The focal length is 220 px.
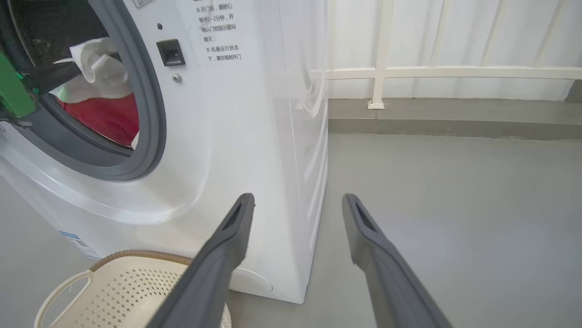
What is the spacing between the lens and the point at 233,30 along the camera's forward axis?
16.5 centimetres

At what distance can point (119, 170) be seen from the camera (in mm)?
341

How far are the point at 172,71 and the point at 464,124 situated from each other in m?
1.083

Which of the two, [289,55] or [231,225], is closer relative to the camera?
[231,225]

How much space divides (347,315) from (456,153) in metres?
0.763

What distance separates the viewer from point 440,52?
0.927 metres

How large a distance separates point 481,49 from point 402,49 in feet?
1.016

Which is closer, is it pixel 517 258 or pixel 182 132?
pixel 182 132

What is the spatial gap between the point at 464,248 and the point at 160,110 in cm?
67.8

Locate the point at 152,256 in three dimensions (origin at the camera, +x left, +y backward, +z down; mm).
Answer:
(272, -435, 147)

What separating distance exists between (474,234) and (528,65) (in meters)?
0.835

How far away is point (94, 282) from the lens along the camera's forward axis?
420 mm

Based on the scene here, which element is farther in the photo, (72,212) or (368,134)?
(368,134)

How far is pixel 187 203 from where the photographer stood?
325 millimetres

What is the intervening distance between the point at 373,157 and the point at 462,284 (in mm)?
526

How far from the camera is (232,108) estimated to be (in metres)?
0.205

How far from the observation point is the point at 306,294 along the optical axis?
48.3 centimetres

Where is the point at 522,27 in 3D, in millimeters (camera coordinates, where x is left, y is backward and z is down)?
(-898, -793, -594)

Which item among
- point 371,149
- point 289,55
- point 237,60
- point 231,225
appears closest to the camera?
point 231,225

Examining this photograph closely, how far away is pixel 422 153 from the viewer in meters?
0.867

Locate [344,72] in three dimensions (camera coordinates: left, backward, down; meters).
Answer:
(-0.254, -1.032, -0.509)

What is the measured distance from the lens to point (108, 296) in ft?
1.455

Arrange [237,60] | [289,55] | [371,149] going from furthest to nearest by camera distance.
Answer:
[371,149] → [289,55] → [237,60]
